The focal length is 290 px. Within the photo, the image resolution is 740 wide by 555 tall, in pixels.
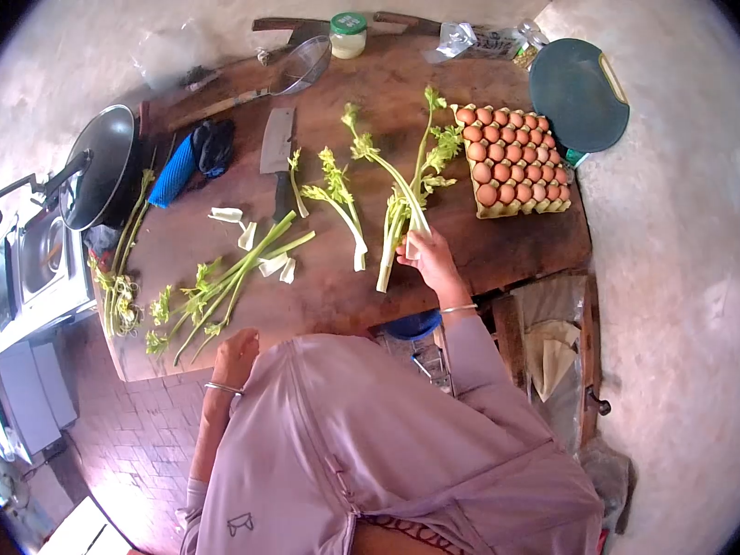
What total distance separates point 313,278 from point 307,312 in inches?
2.83

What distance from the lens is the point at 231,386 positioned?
0.348 m

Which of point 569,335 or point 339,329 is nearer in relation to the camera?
point 339,329

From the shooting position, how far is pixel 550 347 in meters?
0.661

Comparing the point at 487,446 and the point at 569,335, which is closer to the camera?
the point at 487,446

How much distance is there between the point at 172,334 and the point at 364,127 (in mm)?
636

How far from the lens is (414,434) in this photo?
21.6 cm

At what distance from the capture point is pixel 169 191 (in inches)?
19.30

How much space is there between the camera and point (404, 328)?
1.137 m

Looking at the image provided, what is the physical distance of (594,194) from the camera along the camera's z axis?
0.609m

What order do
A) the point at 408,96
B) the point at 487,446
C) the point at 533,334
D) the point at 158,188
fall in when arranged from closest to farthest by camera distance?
1. the point at 487,446
2. the point at 158,188
3. the point at 408,96
4. the point at 533,334

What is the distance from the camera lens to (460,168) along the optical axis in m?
0.590

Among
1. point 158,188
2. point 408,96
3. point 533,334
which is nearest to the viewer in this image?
point 158,188

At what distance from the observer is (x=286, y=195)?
1.810 feet

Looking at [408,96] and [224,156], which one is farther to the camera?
[408,96]

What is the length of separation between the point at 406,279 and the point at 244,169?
42.4cm

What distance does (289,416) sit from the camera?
10.30 inches

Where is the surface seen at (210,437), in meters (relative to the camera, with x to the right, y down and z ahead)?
(-0.216, 0.214, 0.295)

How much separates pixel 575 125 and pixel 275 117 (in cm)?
79.1

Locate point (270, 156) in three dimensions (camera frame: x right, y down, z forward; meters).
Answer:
(-0.214, -0.260, 0.547)

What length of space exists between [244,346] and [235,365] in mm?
39

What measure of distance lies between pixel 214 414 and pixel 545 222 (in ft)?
2.717

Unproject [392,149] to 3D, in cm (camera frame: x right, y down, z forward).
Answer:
(4.7, -28.1, 57.9)
